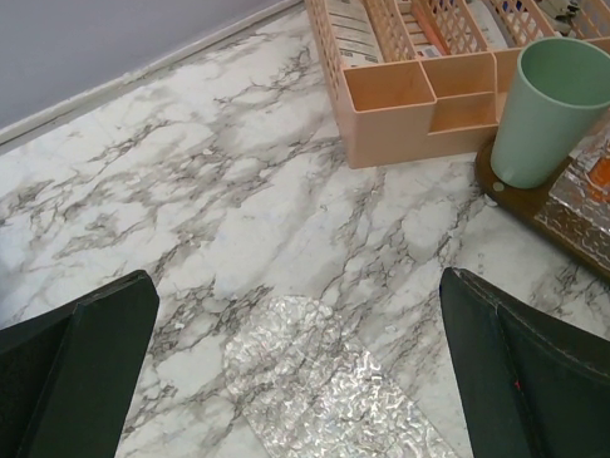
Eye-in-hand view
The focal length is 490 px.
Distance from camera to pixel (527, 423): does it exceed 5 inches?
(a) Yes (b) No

(b)

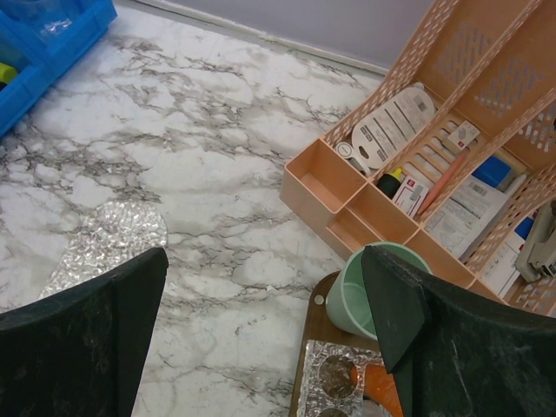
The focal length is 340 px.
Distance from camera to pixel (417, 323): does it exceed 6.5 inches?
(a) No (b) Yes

(a)

